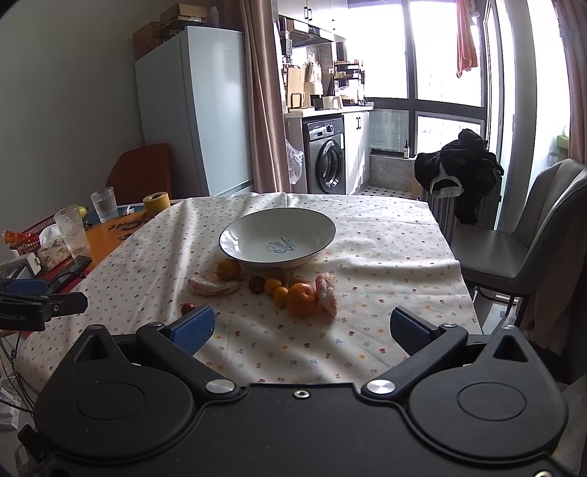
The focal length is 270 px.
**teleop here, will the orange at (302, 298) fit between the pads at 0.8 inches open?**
No

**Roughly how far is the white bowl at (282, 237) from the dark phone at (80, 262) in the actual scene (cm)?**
It comes to 48.1 centimetres.

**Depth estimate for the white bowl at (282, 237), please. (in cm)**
It's about 52.2 centimetres away.

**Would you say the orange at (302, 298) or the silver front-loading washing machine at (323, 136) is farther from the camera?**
The more distant is the silver front-loading washing machine.

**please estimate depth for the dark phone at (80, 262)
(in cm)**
The dark phone at (80, 262) sits about 48.1 centimetres away.

